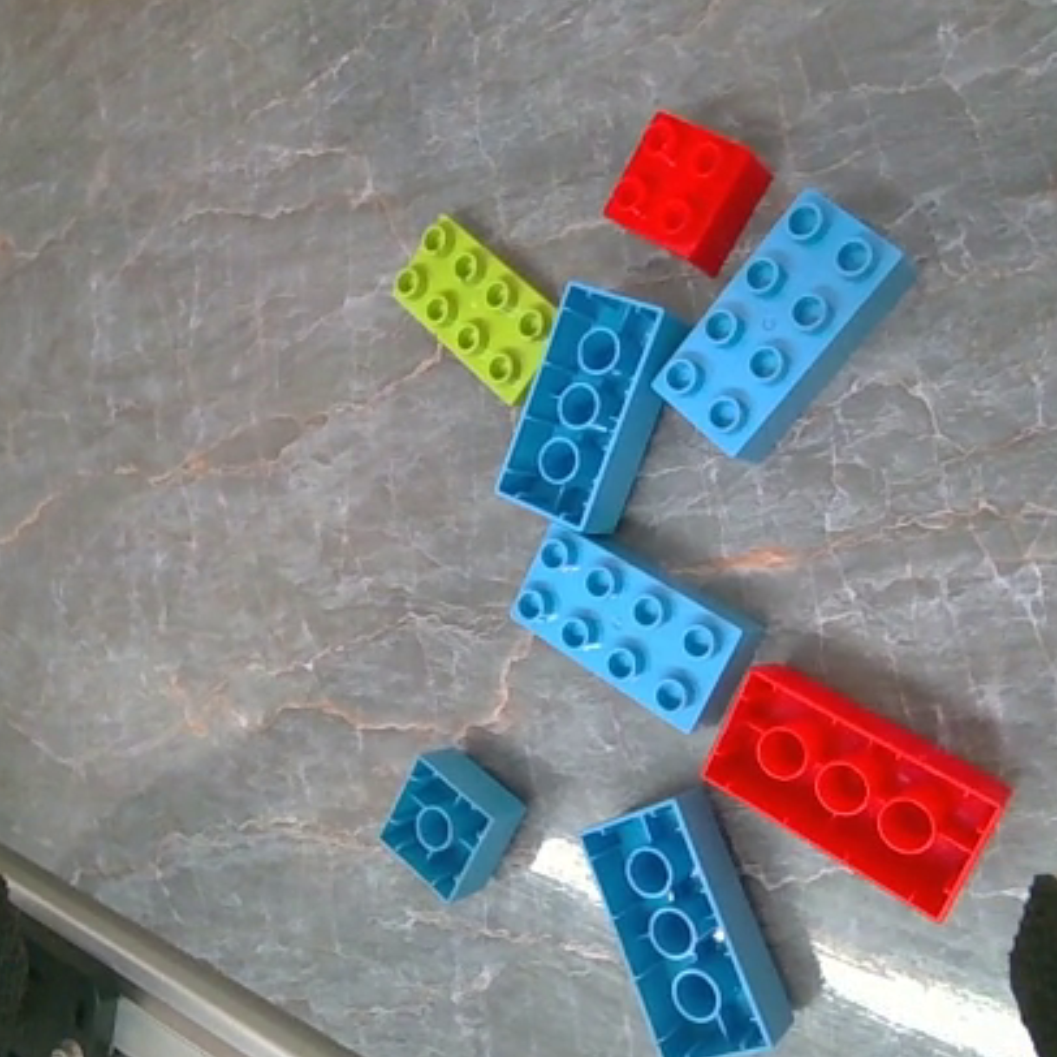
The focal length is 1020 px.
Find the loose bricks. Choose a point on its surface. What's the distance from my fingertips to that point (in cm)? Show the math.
Where the fingertips would meet: pixel (514, 921), depth ≈ 9.3 cm
Loose bricks: pixel (636, 626), depth ≈ 27.1 cm
Ahead = object depth - fingertip depth = 27.1 - 9.3 = 17.8 cm
Right of the fingertips ≈ 3.3 cm
Down from the fingertips ≈ -1.2 cm
Straight-line distance = √(ahead² + right² + down²) = √(17.8² + 3.3² + (-1.2)²) = 18.1 cm
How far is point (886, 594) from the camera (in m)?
0.26
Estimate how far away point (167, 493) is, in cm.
40.7
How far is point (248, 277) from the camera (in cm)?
38.7
